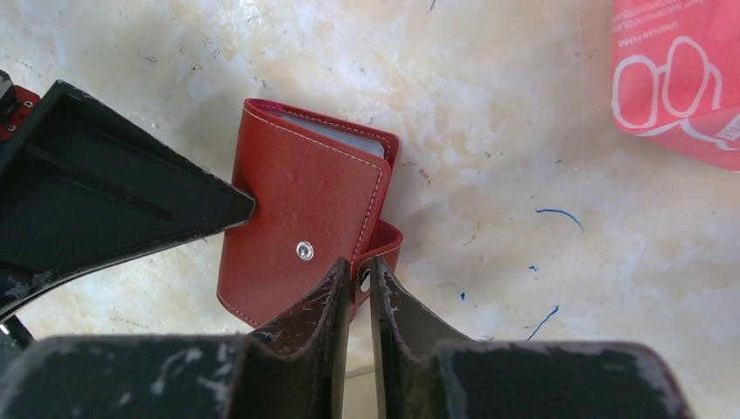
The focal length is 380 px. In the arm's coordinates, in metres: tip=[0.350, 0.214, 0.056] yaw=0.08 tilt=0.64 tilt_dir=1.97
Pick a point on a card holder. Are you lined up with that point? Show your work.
Card holder: at (314, 161)
Going straight down, the gripper lands at: (369, 249)
Gap right in the picture ≈ -0.022 m
Gap up in the picture ≈ 0.039 m
Picture right, in the arm's axes = (cos(yaw), sin(yaw)) = (cos(0.08), sin(0.08)) = (0.997, 0.080)
Picture up, in the arm's axes = (-sin(yaw), cos(yaw)) = (-0.080, 0.997)
Move = gap right × picture right + gap up × picture up = -0.022 × (0.997, 0.080) + 0.039 × (-0.080, 0.997) = (-0.025, 0.037) m
Target = tip + move = (0.350, 0.214) + (-0.025, 0.037) = (0.325, 0.251) m
Length of the move = √((-0.025)² + 0.037²) = 0.045 m
Lined up (within 0.02 m)? 0.045 ≥ 0.02, so no
